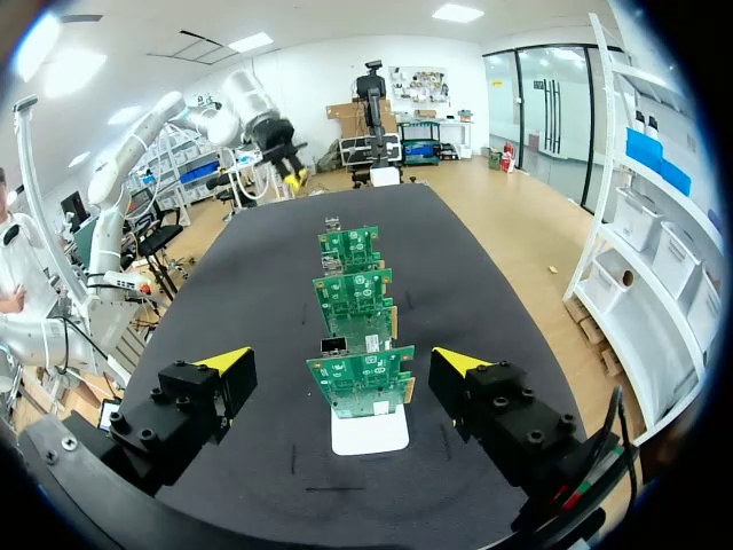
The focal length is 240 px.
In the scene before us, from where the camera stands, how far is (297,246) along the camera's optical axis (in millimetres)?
537

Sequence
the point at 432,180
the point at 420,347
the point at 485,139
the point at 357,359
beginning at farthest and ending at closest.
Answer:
the point at 485,139
the point at 432,180
the point at 420,347
the point at 357,359

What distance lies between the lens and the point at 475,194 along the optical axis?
7.873 feet

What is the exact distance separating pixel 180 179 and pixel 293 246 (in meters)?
4.477

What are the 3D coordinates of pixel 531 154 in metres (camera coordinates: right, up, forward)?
(2.963, 1.849, 2.816)

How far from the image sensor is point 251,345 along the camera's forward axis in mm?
327

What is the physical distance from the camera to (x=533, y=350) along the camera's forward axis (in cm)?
24.5

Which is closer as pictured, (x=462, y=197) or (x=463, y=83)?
(x=462, y=197)

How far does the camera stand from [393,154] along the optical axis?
314.7 cm

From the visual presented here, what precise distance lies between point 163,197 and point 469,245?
5.032m

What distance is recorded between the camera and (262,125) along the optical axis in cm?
43.7

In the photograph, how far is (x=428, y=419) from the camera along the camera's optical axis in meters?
0.213

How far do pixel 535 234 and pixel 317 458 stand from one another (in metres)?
2.272

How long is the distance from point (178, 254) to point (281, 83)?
2.857 metres

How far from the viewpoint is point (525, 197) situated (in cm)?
223.8

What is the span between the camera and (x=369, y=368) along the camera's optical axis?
0.145 meters

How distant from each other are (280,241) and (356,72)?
11.958 feet

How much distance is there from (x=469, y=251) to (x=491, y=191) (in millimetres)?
2605

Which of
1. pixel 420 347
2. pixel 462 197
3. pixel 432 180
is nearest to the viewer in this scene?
pixel 420 347

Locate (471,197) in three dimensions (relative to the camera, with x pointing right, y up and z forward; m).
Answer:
(1.308, 0.754, 2.333)

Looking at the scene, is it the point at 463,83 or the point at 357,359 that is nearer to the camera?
the point at 357,359

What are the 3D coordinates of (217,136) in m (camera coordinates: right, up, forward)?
(-0.319, 0.310, 0.451)

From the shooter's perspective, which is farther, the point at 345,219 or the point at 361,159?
the point at 361,159
